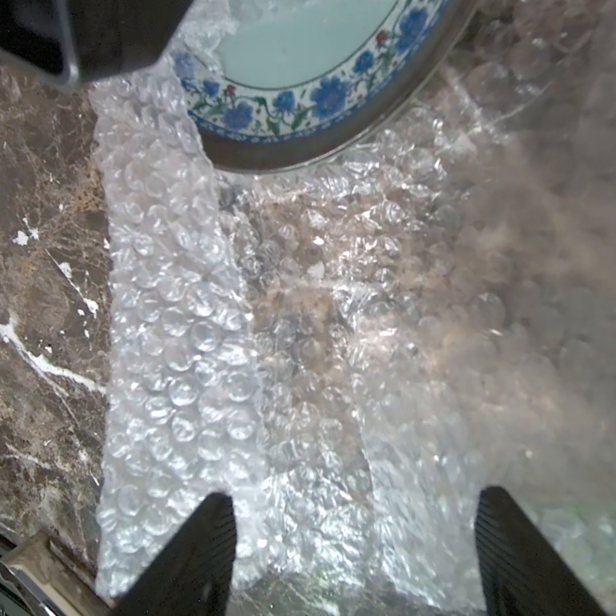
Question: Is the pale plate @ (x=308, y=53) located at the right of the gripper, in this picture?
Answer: nope

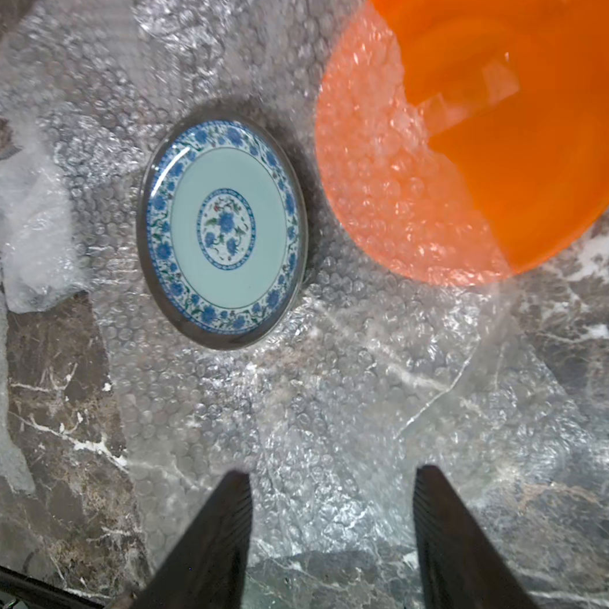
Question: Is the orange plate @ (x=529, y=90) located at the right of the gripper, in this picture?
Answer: yep

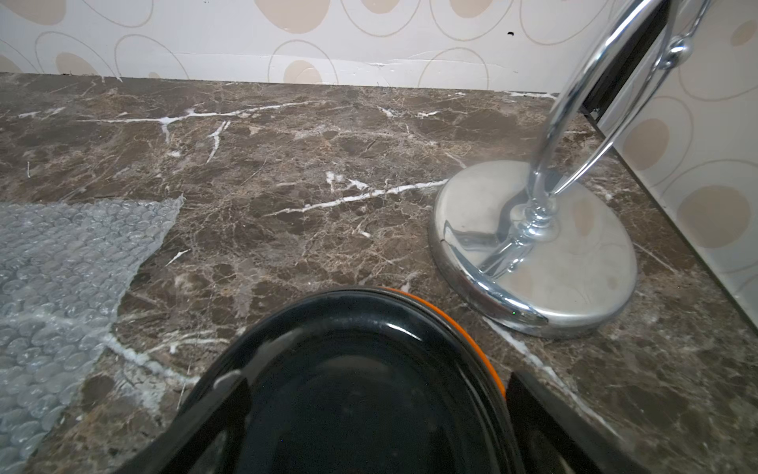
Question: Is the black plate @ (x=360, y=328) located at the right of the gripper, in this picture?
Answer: nope

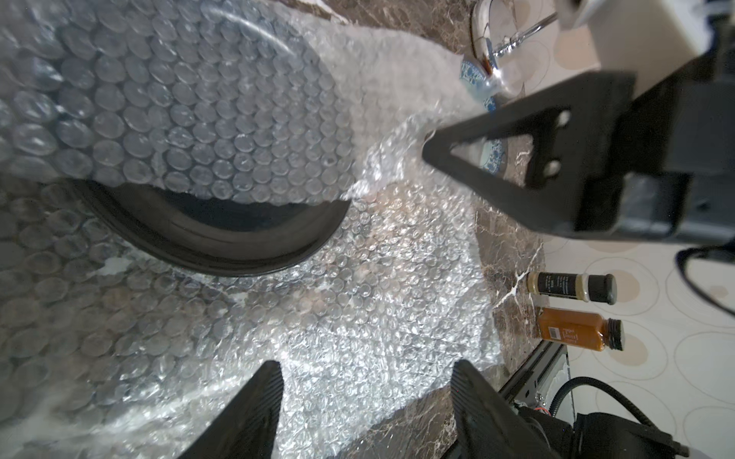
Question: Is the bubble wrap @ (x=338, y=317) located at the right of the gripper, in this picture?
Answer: nope

